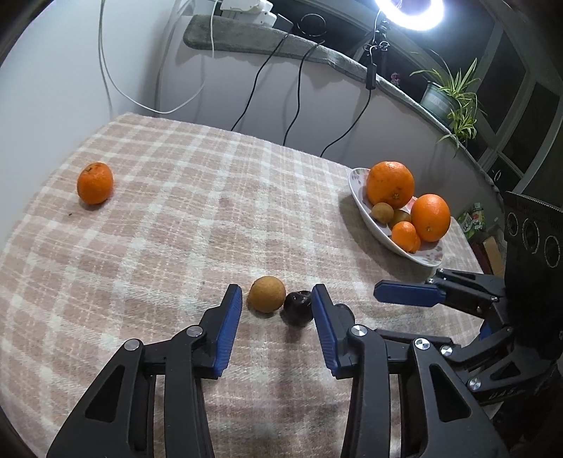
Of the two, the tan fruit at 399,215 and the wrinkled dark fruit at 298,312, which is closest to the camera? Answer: The wrinkled dark fruit
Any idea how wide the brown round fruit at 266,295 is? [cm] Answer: About 2.3 cm
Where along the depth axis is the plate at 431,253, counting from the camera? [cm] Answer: About 24.3 cm
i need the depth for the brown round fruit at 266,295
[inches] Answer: About 5.2 in
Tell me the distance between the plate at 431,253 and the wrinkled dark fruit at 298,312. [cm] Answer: About 22.6 cm
